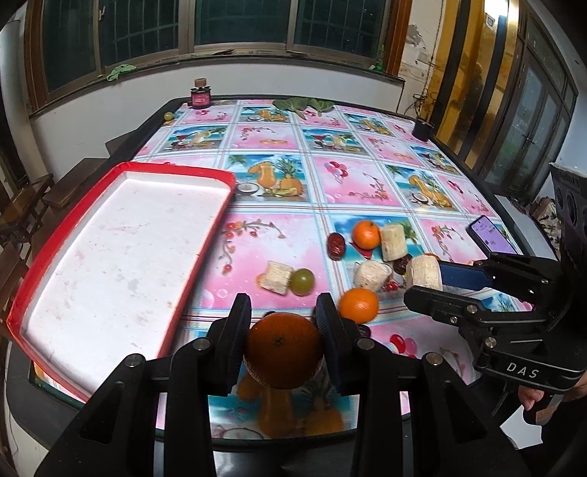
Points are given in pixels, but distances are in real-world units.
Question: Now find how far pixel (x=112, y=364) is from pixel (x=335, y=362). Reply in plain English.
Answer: They're about 191 mm apart.

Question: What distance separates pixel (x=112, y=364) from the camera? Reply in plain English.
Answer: I'd say 133 mm.

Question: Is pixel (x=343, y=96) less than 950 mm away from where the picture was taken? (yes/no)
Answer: no

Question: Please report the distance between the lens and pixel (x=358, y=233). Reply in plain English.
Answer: Pixel (x=358, y=233) sits about 257 mm away.

